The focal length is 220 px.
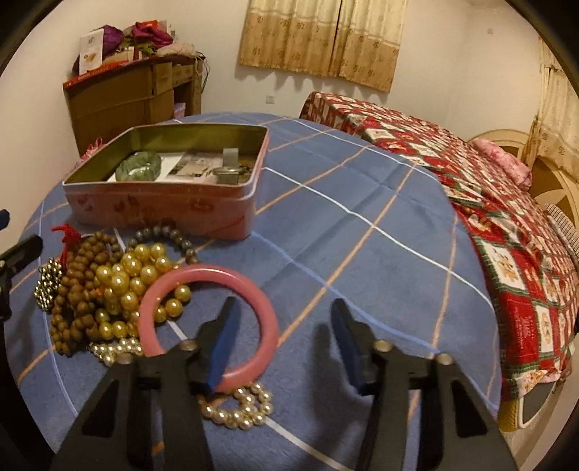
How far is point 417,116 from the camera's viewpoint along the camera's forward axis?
6.214 feet

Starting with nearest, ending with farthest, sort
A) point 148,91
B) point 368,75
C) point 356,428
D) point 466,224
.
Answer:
point 356,428
point 466,224
point 148,91
point 368,75

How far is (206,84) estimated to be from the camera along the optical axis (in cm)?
160.3

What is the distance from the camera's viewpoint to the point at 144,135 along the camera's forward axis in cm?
23.6

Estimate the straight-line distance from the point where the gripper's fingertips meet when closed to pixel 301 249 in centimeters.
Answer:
5.7

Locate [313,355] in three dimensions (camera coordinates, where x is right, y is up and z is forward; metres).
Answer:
(0.017, -0.061, 0.114)

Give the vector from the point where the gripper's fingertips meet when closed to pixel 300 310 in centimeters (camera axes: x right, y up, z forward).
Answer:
(1.0, -0.3, 0.6)

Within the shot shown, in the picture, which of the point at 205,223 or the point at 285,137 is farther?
the point at 285,137

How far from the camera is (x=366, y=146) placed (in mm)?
346

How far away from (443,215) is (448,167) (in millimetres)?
300

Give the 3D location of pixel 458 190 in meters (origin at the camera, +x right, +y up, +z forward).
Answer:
(0.335, 0.109, 0.314)

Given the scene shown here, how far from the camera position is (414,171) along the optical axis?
288mm

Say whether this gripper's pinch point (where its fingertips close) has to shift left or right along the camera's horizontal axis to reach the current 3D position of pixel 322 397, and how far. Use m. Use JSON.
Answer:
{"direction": "right", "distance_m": 0.020}

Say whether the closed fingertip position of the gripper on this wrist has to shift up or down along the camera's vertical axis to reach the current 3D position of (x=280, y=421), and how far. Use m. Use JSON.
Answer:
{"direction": "down", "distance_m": 0.048}

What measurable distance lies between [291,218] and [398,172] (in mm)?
206

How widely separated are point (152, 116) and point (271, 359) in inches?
47.49

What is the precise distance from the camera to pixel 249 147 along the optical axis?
26.0 cm

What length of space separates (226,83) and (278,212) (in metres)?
2.152

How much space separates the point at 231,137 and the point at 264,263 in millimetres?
182

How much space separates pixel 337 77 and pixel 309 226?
2191 millimetres

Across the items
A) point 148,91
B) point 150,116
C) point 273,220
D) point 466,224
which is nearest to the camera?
point 273,220

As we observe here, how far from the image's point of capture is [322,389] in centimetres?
9.9

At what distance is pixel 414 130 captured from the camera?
2.453ft

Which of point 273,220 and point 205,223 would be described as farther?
point 273,220

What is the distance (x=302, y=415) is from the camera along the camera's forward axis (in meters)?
0.087

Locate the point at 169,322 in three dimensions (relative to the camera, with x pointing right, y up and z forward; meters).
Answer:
(-0.068, -0.046, 0.116)
